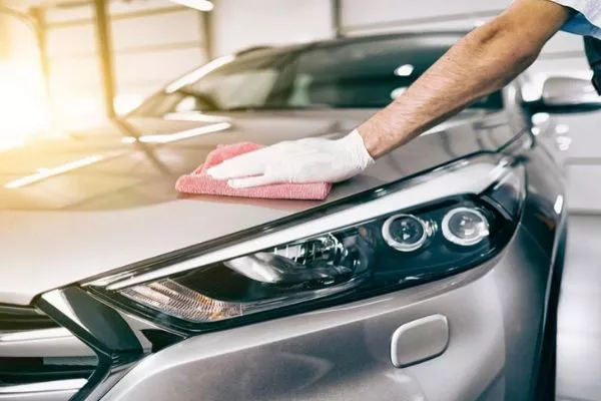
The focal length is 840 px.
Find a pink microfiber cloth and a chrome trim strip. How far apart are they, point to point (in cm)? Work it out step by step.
Pink microfiber cloth: at (225, 190), depth ≈ 121.1 cm
Chrome trim strip: at (340, 219), depth ≈ 112.9 cm
Difference in the image plane ≈ 16.5 cm
Depth difference = 121.1 - 112.9 = 8.2 cm
Total distance = √(difference in the image plane² + depth difference²) = √(16.5² + 8.2²) = 18.4 cm
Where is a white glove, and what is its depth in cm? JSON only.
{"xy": [297, 162], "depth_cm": 126.0}
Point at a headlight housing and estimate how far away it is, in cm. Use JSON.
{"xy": [329, 263], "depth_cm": 112.1}
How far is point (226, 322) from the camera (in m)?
1.080
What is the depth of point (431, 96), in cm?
127.8
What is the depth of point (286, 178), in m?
1.234
